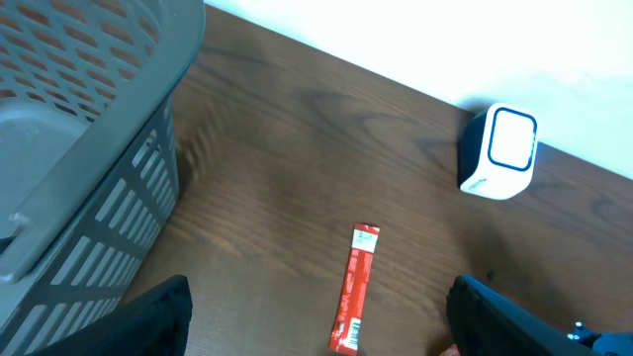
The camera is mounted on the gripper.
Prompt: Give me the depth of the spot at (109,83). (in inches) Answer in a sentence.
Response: The distance from the camera to the spot at (109,83) is 11.4 in.

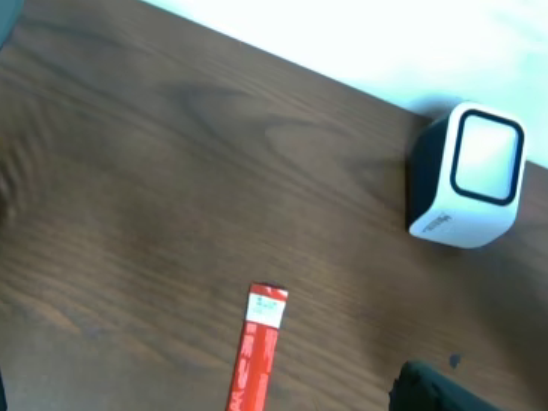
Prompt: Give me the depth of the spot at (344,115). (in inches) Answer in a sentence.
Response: The distance from the camera to the spot at (344,115) is 21.9 in.

